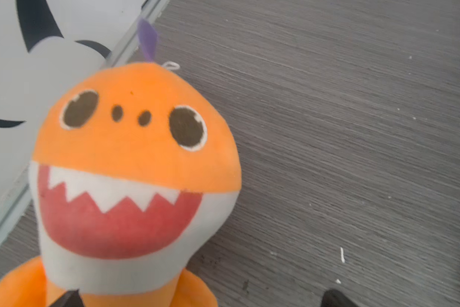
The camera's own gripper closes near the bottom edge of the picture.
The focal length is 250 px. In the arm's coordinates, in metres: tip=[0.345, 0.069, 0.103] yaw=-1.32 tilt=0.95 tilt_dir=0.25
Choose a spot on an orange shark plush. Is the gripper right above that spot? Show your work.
Orange shark plush: pixel (134, 167)
Spot straight below the gripper: (198, 305)
Error right in the picture ≈ -0.028 m
Error up in the picture ≈ 0.051 m
Picture right, in the arm's axes = (cos(yaw), sin(yaw)) = (cos(-1.32), sin(-1.32)) = (0.248, -0.969)
Picture up, in the arm's axes = (-sin(yaw), cos(yaw)) = (0.969, 0.248)
Move = error right × picture right + error up × picture up = -0.028 × (0.248, -0.969) + 0.051 × (0.969, 0.248) = (0.042, 0.040) m
Goal = tip + move = (0.345, 0.069) + (0.042, 0.040) = (0.387, 0.109) m
Length of the move = √(0.042² + 0.040²) = 0.058 m
Lined up (within 0.02 m)? 0.058 ≥ 0.02, so no
